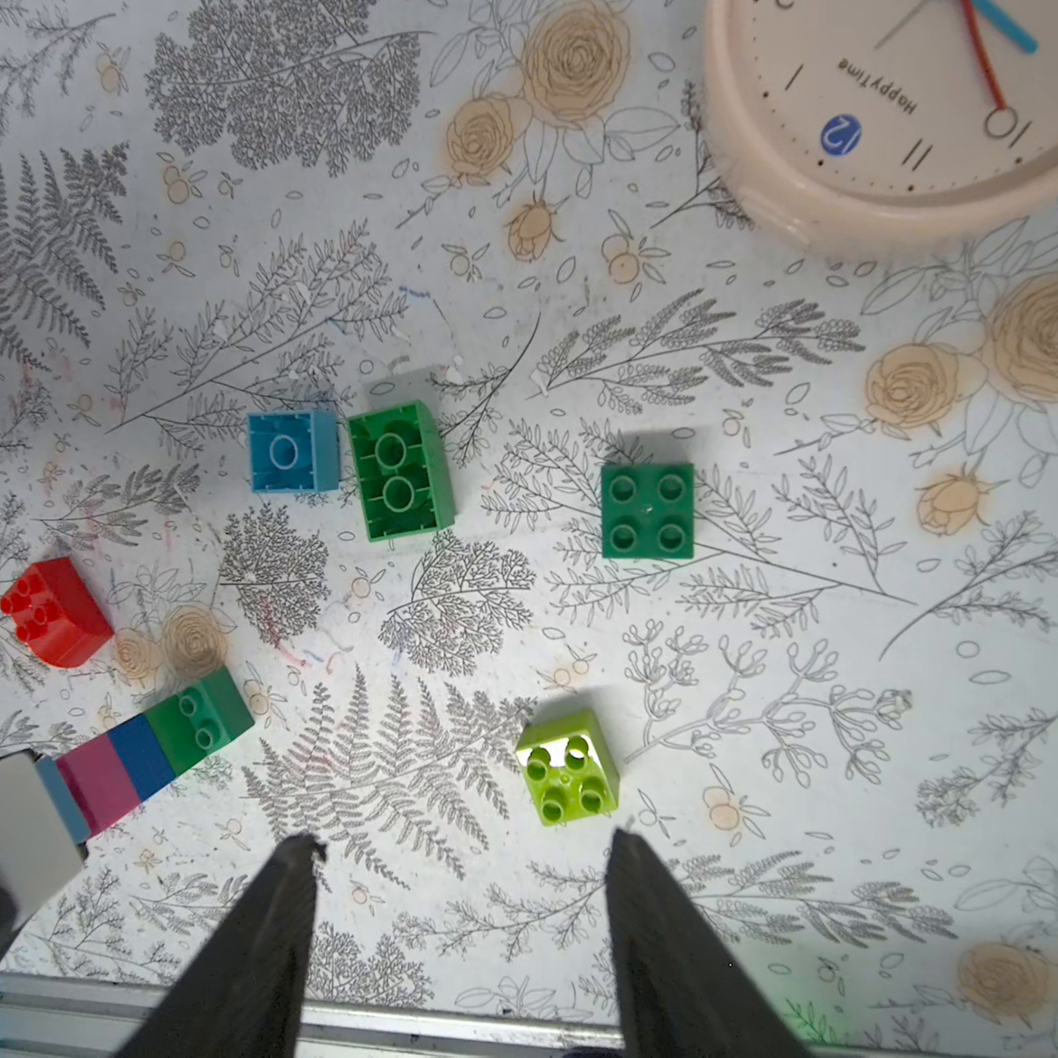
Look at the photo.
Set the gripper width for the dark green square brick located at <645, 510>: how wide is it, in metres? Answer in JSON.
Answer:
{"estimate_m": 0.032}
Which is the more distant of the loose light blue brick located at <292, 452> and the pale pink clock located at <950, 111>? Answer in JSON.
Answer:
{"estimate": "loose light blue brick"}
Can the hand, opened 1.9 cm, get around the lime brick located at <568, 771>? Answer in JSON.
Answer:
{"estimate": false}
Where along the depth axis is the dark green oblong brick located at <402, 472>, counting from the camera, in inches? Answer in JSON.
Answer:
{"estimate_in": 9.2}
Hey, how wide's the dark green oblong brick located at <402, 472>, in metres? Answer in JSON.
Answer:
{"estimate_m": 0.036}
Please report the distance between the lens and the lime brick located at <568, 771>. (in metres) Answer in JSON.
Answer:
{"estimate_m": 0.231}
